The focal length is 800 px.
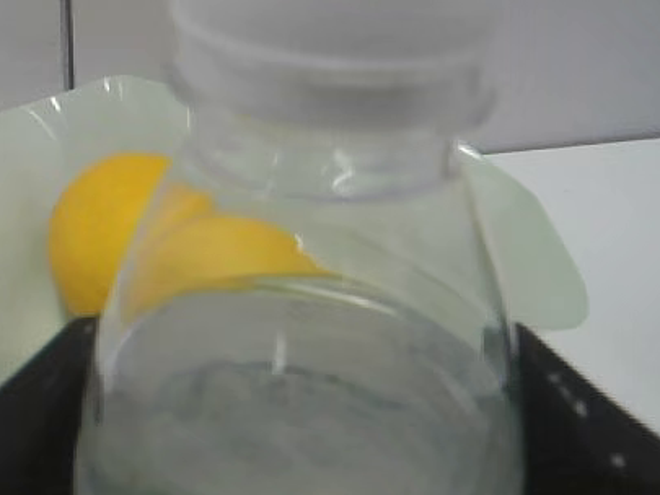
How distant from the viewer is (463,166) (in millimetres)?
282

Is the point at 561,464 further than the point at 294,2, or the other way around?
the point at 294,2

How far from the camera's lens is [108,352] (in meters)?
0.113

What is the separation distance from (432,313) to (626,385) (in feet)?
0.235

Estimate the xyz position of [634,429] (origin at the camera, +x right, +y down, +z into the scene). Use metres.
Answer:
(0.033, 0.019, 0.092)

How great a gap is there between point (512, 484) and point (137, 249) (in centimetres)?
15.8

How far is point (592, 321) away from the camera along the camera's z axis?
309 mm

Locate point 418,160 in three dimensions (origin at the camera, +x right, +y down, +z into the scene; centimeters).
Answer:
(3.3, -3.2, 29.8)

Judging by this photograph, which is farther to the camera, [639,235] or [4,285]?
[639,235]

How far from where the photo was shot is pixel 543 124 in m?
0.432

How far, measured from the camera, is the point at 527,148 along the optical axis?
0.436 meters

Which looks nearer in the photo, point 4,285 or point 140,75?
point 4,285

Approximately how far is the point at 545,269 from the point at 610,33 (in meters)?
0.227

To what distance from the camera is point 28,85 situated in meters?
0.320

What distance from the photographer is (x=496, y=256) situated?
0.256 meters

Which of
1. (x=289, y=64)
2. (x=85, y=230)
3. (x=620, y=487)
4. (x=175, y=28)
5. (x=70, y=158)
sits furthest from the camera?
(x=289, y=64)

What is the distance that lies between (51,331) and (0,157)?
64mm

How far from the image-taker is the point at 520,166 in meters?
0.408

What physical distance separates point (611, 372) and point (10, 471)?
24.3 cm

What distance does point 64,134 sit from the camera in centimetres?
29.6

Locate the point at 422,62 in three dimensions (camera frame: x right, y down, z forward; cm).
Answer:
(4.5, -8.9, 38.4)

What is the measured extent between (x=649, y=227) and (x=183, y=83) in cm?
21.8

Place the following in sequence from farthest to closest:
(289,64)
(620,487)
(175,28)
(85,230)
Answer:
(289,64) → (175,28) → (85,230) → (620,487)
